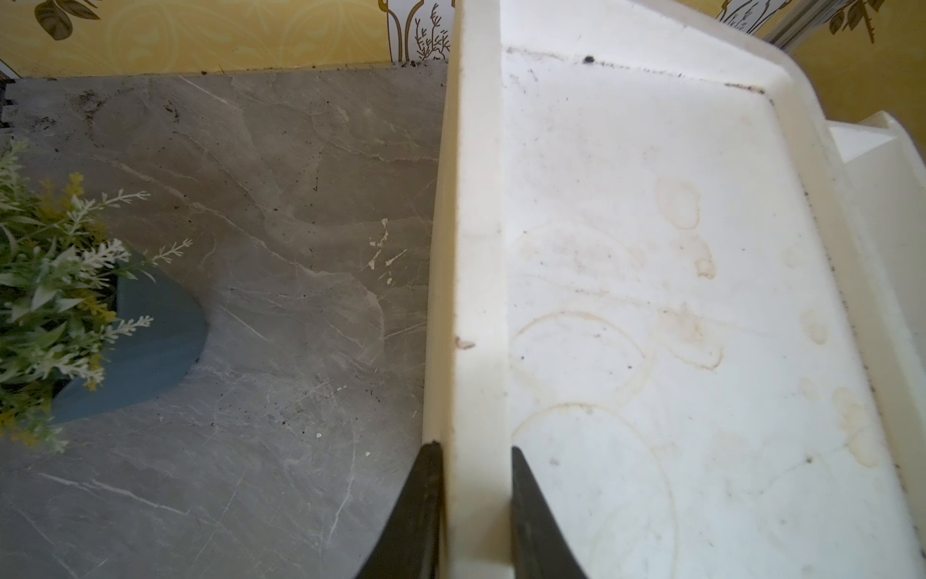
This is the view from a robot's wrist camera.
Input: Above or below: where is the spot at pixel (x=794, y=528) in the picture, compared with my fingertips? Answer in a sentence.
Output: The spot at pixel (x=794, y=528) appears below the fingertips in the picture.
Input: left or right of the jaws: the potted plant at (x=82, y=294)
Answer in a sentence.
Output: To line up with the potted plant at (x=82, y=294), the gripper must shift left.
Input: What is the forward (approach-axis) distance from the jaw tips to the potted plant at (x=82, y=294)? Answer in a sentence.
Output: Looking down the gripper's axis, the fingertips are behind the potted plant at (x=82, y=294) by 9.7 centimetres.
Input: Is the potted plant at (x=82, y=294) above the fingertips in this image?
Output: Yes.
